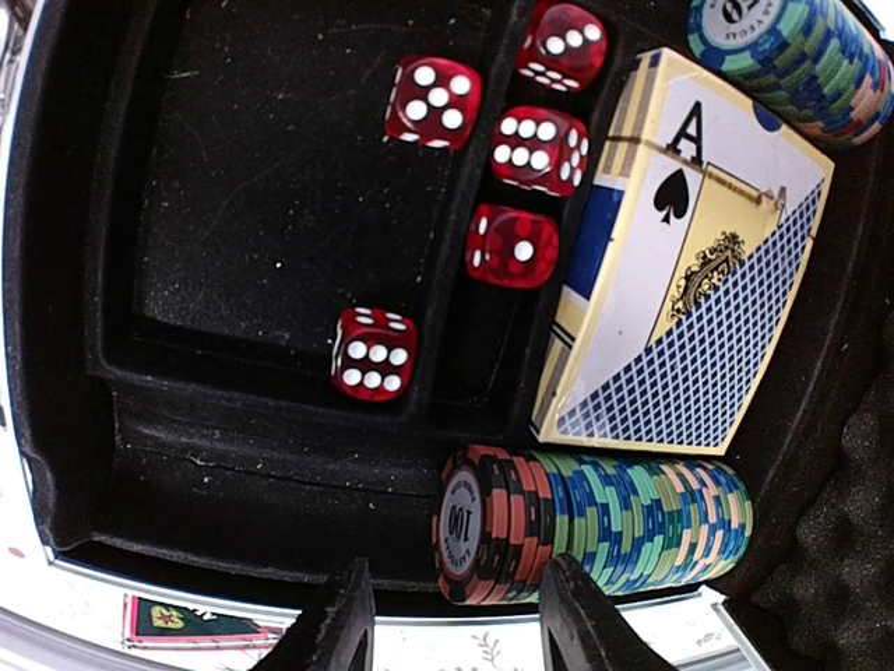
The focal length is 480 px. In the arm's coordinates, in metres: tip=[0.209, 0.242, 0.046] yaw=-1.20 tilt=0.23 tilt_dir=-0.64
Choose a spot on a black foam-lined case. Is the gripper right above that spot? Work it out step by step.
Black foam-lined case: at (213, 196)
Spot straight below the gripper: (448, 555)
Offset right in the image ≈ -0.045 m
Offset up in the image ≈ 0.080 m
Image right, in the arm's axes = (cos(yaw), sin(yaw)) = (cos(-1.20), sin(-1.20)) = (0.362, -0.932)
Image up, in the arm's axes = (-sin(yaw), cos(yaw)) = (0.932, 0.362)
Move = offset right × image right + offset up × image up = -0.045 × (0.362, -0.932) + 0.080 × (0.932, 0.362) = (0.058, 0.071) m
New position = tip + move = (0.209, 0.242) + (0.058, 0.071) = (0.267, 0.313) m
Distance to move = √(0.058² + 0.071²) = 0.092 m
Lined up (within 0.02 m)? 0.092 ≥ 0.02, so no
